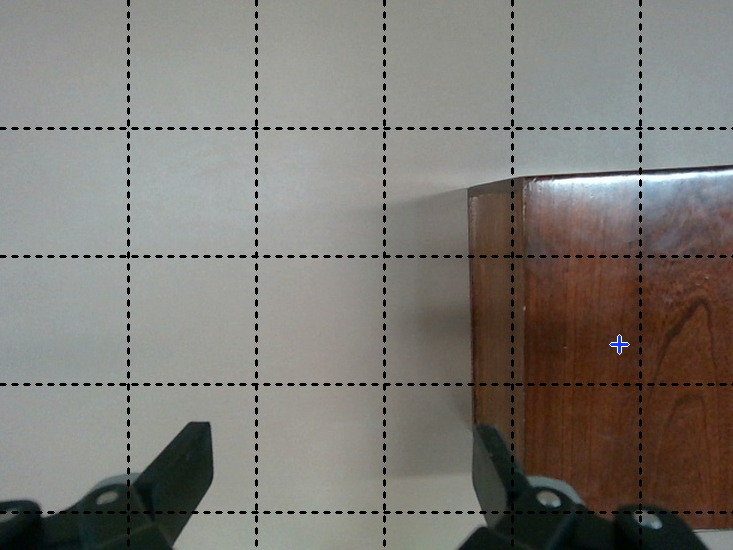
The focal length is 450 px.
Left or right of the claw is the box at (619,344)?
right

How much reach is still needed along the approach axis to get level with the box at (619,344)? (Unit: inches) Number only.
9.0

